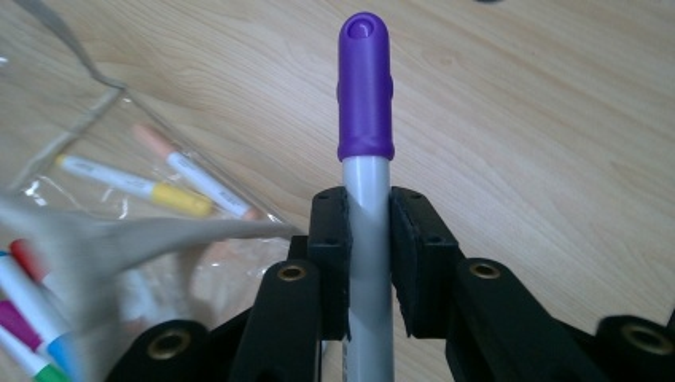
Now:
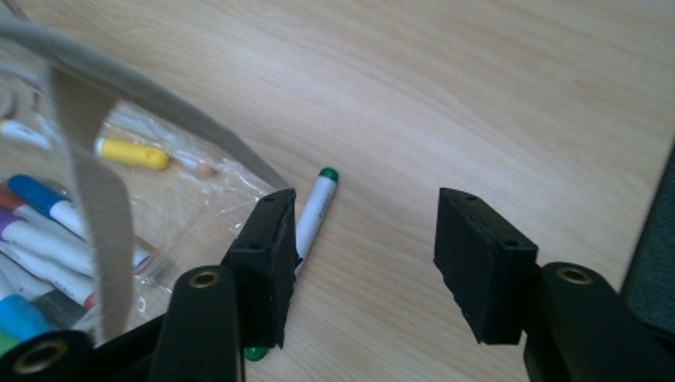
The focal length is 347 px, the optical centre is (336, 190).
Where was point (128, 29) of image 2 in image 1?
[179, 70]
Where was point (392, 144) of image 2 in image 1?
hidden
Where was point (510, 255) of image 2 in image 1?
on the gripper
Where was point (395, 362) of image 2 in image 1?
out of view
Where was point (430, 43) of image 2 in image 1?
[472, 111]
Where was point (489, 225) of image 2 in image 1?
on the gripper
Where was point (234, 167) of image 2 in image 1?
[274, 220]
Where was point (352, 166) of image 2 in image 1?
hidden
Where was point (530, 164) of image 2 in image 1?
[561, 245]
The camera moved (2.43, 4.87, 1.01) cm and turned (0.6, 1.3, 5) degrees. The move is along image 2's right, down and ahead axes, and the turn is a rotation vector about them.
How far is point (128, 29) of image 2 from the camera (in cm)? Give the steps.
In image 1: (179, 70)
Lens distortion: small
With the camera's turn undone = (179, 70) rotated by (-0.6, -1.3, -5) degrees = (160, 87)
Shift in y = 87 - 29 = 58 px
Pixels from centre = 87 - 190 = -103 px
Depth = (focal length × move down - pixels from centre × move ahead) / shift = (347 × 4.87 - (-103) × 1.01) / 58 = (1689.89 - (-104.03)) / 58 = 1793.92 / 58 = 30.9 cm
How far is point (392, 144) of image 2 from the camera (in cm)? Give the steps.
In image 1: hidden, so can't triangulate
Estimated depth ≈ 26.3 cm
